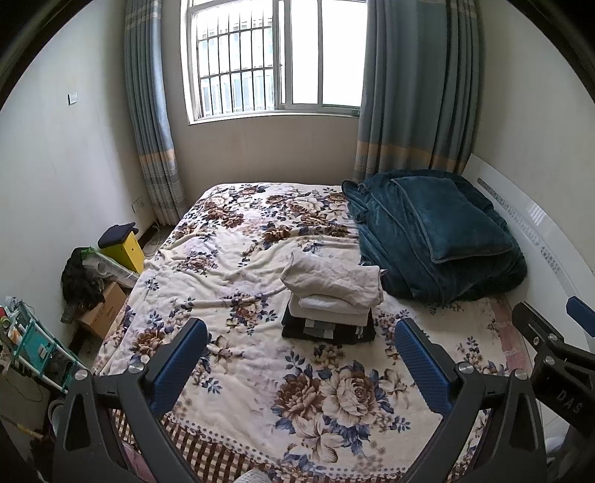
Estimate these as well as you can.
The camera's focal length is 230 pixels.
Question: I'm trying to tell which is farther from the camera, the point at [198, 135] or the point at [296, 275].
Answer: point at [198, 135]

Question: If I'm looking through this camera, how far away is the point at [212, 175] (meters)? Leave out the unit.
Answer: 1.8

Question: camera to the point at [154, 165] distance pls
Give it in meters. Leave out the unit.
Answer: 1.5

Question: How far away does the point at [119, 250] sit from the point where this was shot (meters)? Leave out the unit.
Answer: 1.2

